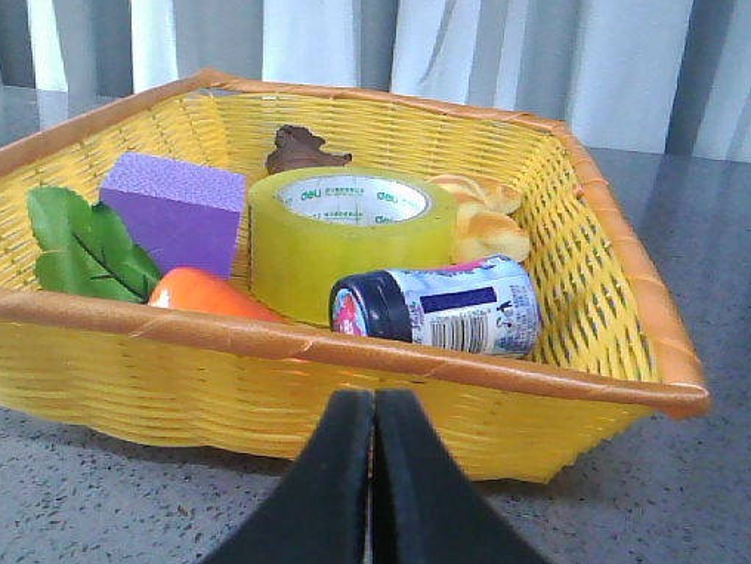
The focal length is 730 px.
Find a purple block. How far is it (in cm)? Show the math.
Location: (175, 209)
Edges: (110, 206), (238, 227)
Size in the image = √((238 - 110)² + (227 - 206)²) = 130 px
Physical size ≈ 5.5 cm
Distance from the camera = focal length · physical size / size in the image = 730 · 5.5 / 130 = 30.9 cm
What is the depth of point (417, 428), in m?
0.098
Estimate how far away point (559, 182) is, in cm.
46.4
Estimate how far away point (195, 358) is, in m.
0.222
